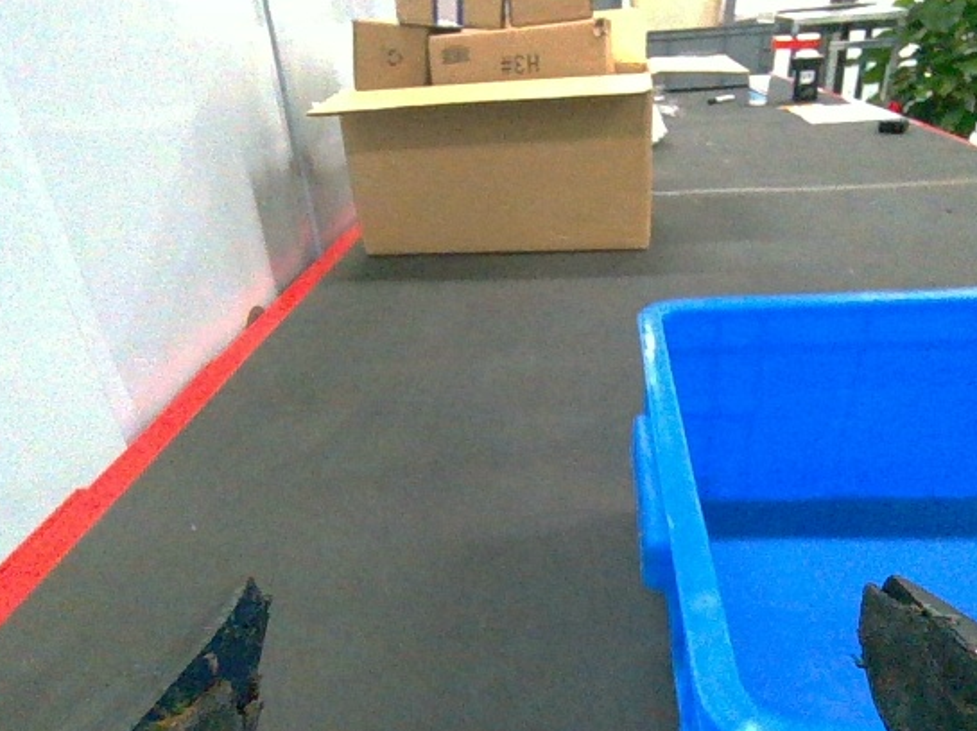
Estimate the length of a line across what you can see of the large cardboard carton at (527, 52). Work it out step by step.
True size ≈ 25.3 cm
Edge pixels: (431, 61), (610, 46)
Size in the image = √((610 - 431)² + (61 - 46)²) = 180 px
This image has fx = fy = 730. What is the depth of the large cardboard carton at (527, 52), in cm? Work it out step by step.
Depth = focal length · true size / size in the image = 730 · 25.3 / 180 = 102.6 cm
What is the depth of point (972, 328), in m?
0.46
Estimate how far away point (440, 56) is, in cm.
103.6
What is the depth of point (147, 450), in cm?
72.3
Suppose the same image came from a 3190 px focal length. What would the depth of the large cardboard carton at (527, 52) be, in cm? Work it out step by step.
Depth = focal length · true size / size in the image = 3190 · 25.3 / 180 = 448.4 cm
